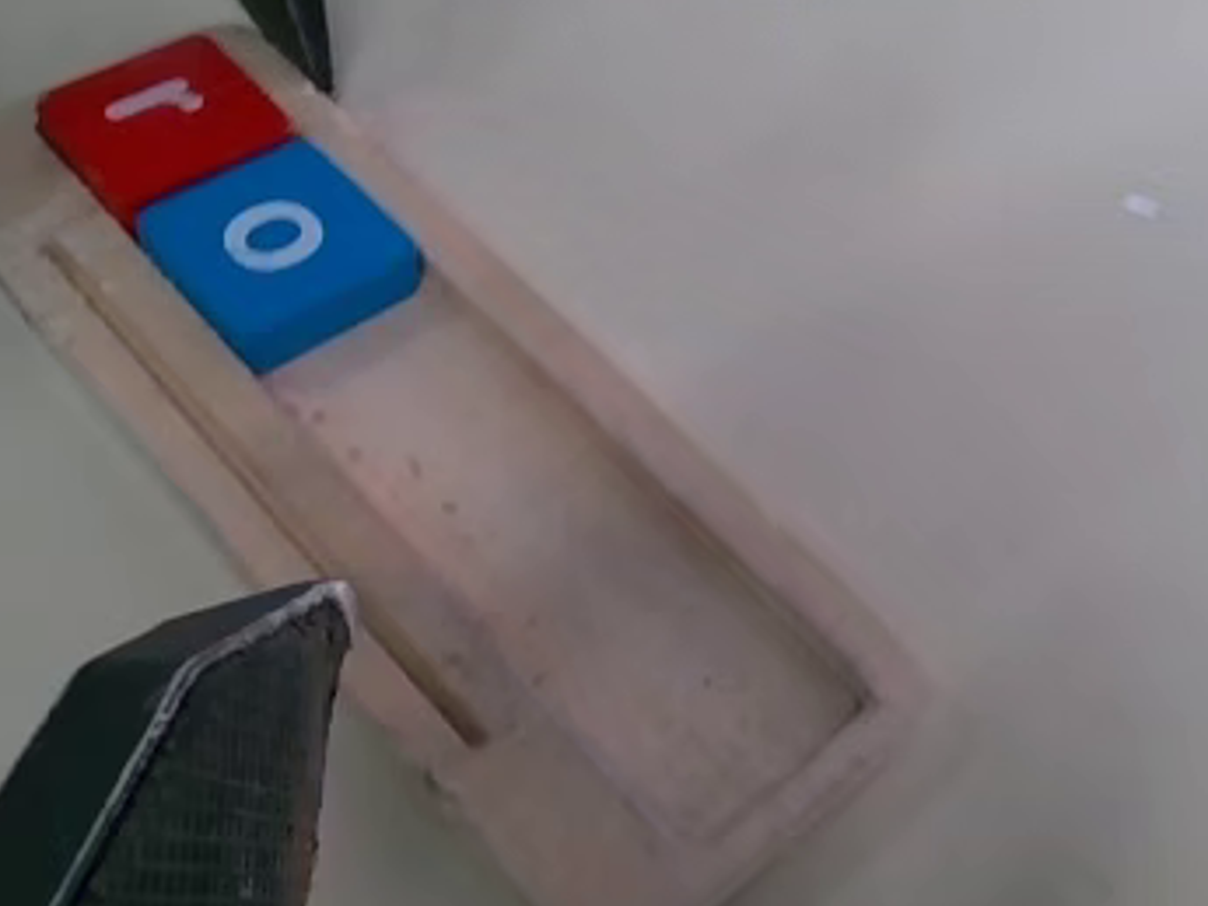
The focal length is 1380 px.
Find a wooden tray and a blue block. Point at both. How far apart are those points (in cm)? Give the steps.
Wooden tray: at (632, 680), depth ≈ 17.2 cm
Blue block: at (281, 250), depth ≈ 19.8 cm
Gap in the image plane ≈ 7.8 cm
Depth gap = 19.8 - 17.2 = 2.6 cm
Total distance = √(gap in the image plane² + depth gap²) = √(7.8² + 2.6²) = 8.2 cm
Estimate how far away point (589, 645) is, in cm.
17.4
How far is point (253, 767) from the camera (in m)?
0.083
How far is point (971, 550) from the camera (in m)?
0.180
